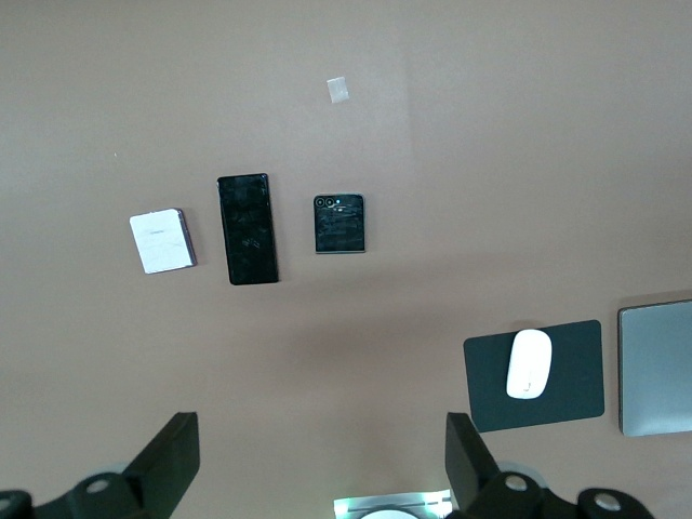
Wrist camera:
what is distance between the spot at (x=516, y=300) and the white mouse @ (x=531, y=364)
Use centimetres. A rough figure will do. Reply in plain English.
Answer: The distance of the spot at (x=516, y=300) from the white mouse @ (x=531, y=364) is about 10 cm.
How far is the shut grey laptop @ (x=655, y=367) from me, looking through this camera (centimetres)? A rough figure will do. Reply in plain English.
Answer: The distance from the camera to the shut grey laptop @ (x=655, y=367) comes out to 63 cm.
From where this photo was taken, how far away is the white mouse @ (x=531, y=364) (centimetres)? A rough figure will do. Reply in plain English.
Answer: Looking through the camera, the white mouse @ (x=531, y=364) is about 62 cm away.
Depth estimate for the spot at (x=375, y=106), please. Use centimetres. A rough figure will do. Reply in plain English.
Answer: Seen from the camera, the spot at (x=375, y=106) lies at a depth of 57 cm.
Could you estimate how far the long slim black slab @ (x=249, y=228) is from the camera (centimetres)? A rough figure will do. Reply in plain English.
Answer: Seen from the camera, the long slim black slab @ (x=249, y=228) lies at a depth of 60 cm.
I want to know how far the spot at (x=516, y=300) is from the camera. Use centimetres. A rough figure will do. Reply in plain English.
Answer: The distance from the camera to the spot at (x=516, y=300) comes out to 62 cm.
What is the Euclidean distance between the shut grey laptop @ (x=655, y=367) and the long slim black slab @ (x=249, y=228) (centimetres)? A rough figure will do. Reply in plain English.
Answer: The vector from the shut grey laptop @ (x=655, y=367) to the long slim black slab @ (x=249, y=228) has a length of 64 cm.
